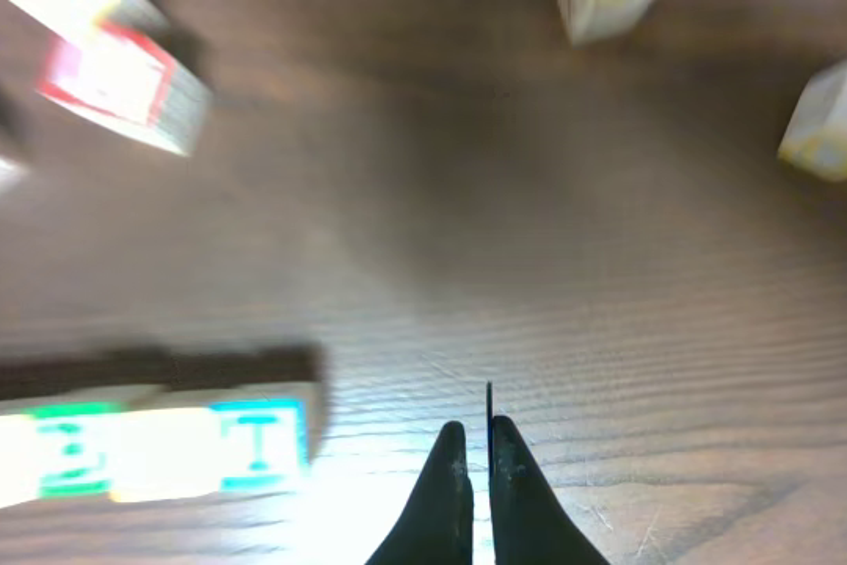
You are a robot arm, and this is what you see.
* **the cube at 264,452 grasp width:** 2.9 centimeters
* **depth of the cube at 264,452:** 17.9 centimeters
